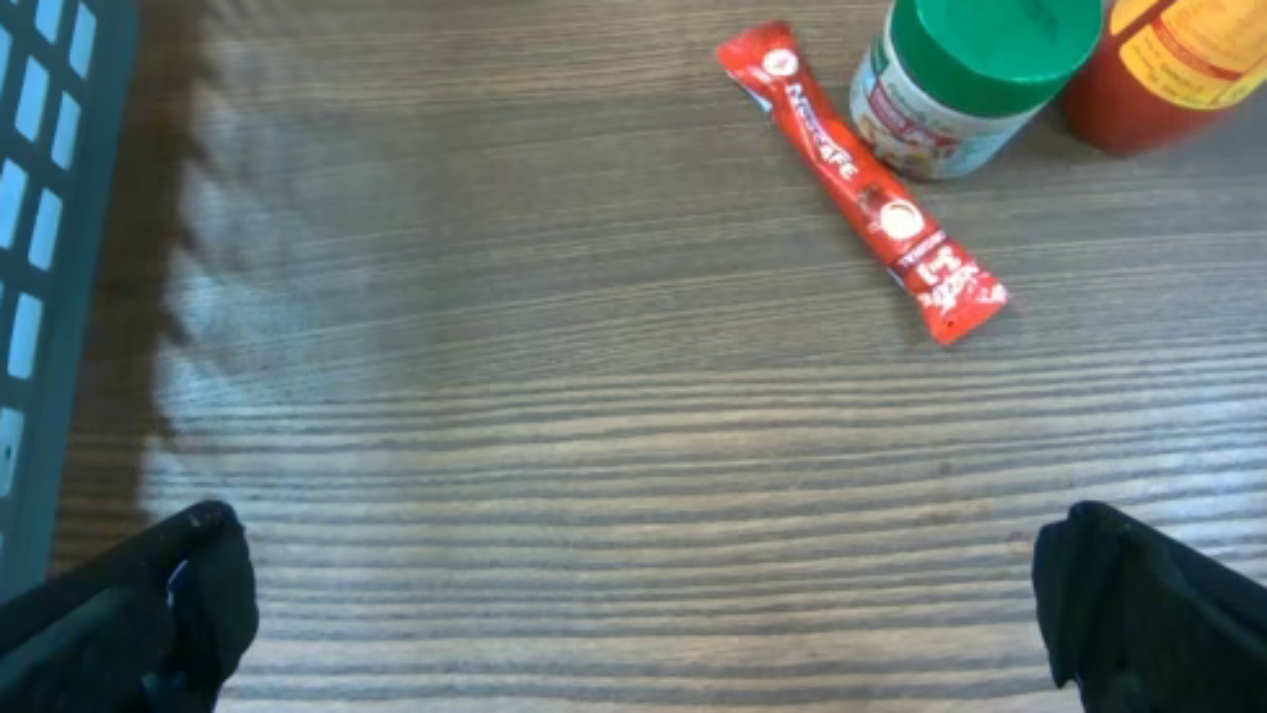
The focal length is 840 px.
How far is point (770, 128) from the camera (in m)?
0.358
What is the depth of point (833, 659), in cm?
29.4
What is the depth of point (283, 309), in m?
0.327
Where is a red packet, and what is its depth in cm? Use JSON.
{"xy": [957, 294], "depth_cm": 32.4}
